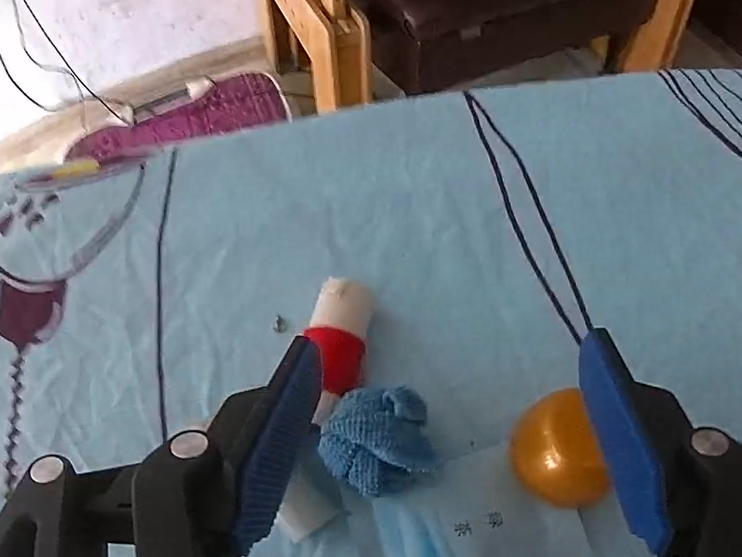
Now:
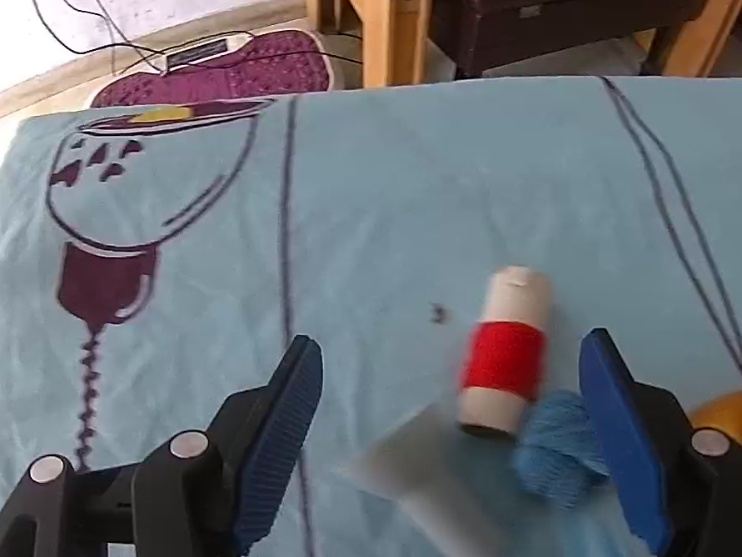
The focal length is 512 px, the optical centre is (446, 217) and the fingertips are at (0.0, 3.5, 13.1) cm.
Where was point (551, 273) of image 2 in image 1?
[377, 282]
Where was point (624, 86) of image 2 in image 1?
[486, 98]
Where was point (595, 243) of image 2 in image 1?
[433, 251]
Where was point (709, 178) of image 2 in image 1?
[569, 178]
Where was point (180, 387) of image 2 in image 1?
[80, 393]
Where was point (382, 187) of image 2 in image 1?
[241, 217]
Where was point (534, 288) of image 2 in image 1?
[347, 296]
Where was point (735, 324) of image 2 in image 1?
[588, 320]
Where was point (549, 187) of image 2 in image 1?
[390, 203]
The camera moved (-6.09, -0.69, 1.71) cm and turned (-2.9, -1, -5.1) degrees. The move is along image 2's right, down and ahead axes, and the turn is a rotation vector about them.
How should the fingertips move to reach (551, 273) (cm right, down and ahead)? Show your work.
In image 1: (377, 282)
Lens distortion: small
With the camera's turn undone = (377, 282) rotated by (2.9, 1, 5.1) degrees = (382, 250)
Shift in x = 382 - 551 = -169 px
Pixels from centre = 382 - 446 = -64 px
Depth = (focal length * move right - pixels from centre * move ahead) / shift = (512 * (-6.09) - (-64) * 1.71) / (-169) = (-3118.08 - (-109.44)) / (-169) = -3008.64 / (-169) = 17.8 cm
Right of the camera = (x - centre x) * depth / focal length = (551 - 446) * 17.8 / 512 = 3.7 cm
Down from the camera = (y - centre y) * depth / focal length = (273 - 217) * 17.8 / 512 = 1.9 cm
Offset = (right, down, depth) - fingertips = (3.7, 1.9, 17.8) - (0.0, 3.5, 13.1) = (3.7, -1.6, 4.7) cm
Is that point where the fingertips would close? no
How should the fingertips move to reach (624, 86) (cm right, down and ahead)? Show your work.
In image 1: (486, 98)
Lens distortion: too large to triangulate
Estimated depth ≈ 25.1 cm
Right of the camera ≈ 9.3 cm
Down from the camera ≈ -6.9 cm
Offset = (right, down, depth) - fingertips = (9.3, -6.9, 25.1) - (0.0, 3.5, 13.1) = (9.3, -10.4, 12.0) cm
Is that point where the fingertips would close? no
